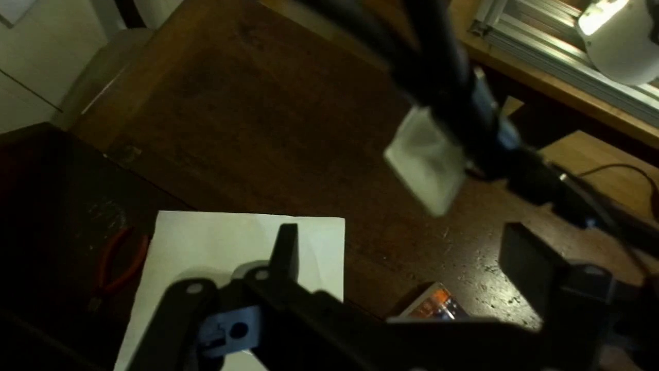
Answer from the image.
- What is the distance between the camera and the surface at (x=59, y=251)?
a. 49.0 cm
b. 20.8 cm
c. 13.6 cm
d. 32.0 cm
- a.
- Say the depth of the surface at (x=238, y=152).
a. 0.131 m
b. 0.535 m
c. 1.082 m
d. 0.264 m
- b.
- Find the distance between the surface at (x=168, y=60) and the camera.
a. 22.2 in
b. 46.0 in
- a.
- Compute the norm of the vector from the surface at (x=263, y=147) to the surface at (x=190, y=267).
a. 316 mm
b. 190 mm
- b.
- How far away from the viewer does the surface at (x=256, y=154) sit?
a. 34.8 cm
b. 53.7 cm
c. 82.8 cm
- b.
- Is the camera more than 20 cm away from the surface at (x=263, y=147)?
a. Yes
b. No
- a.
